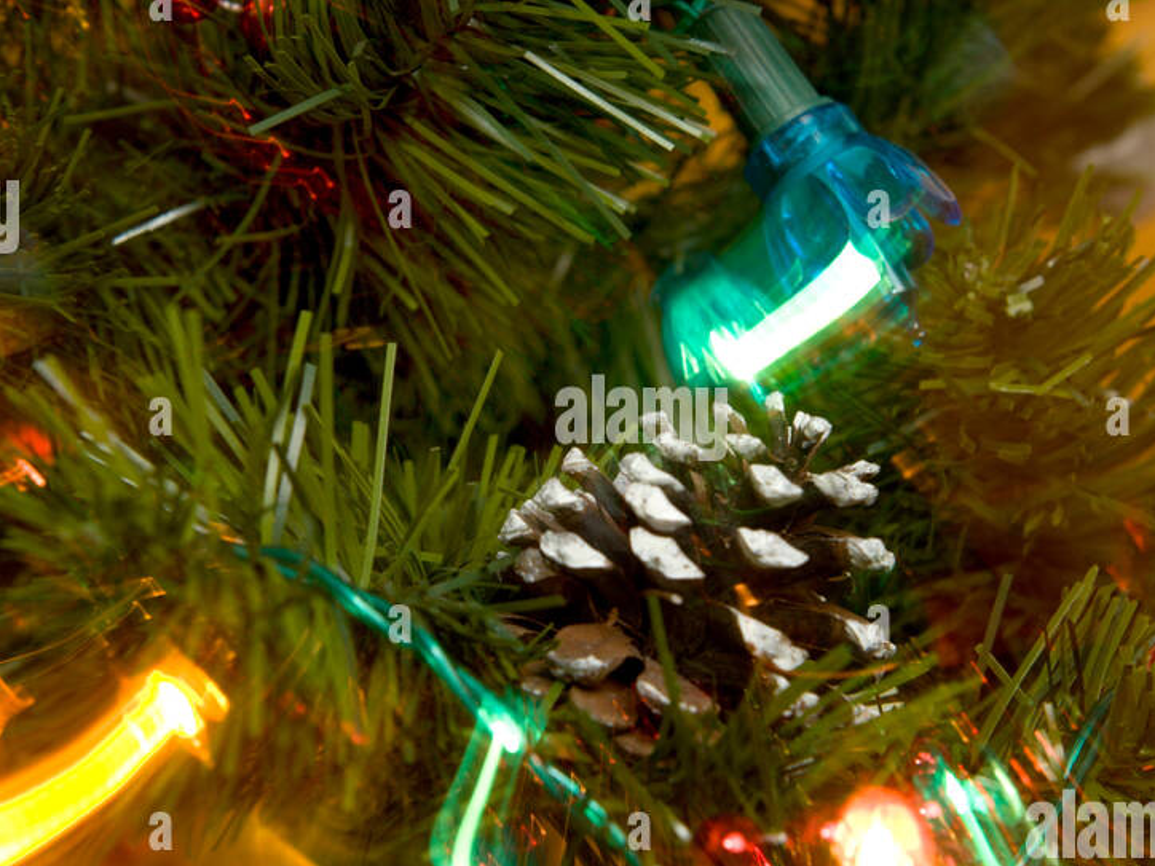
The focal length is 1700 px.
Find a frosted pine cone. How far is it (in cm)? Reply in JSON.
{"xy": [701, 570], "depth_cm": 20.8}
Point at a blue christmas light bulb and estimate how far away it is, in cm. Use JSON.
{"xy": [801, 224], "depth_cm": 23.5}
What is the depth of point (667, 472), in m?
0.211
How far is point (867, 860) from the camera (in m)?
0.214
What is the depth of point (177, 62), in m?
0.245
